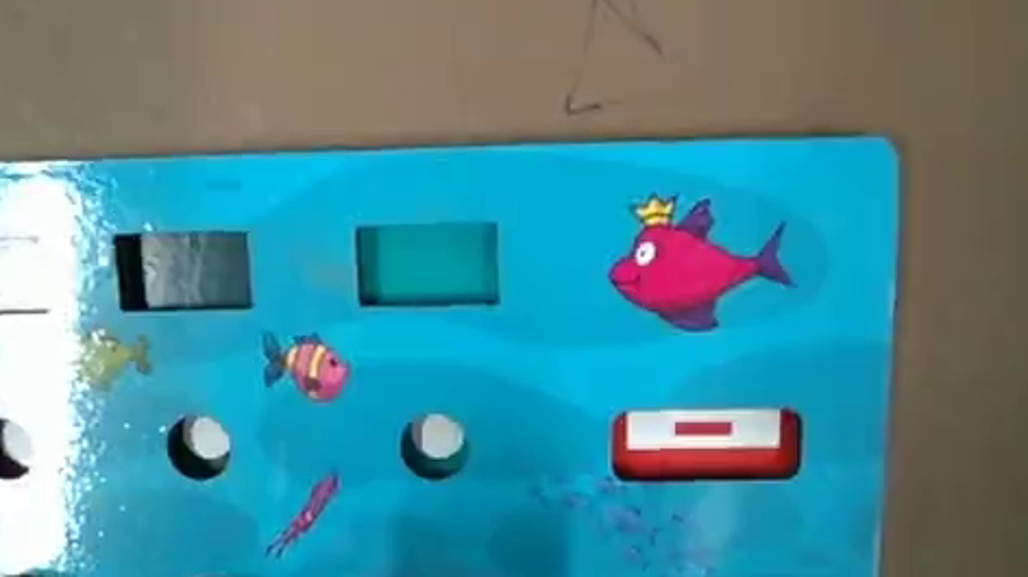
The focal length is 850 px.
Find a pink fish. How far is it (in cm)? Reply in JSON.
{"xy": [319, 371], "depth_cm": 15.1}
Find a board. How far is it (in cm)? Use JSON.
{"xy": [125, 403], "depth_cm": 15.5}
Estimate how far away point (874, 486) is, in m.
0.15
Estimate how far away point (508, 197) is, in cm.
14.4
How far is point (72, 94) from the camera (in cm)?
15.0
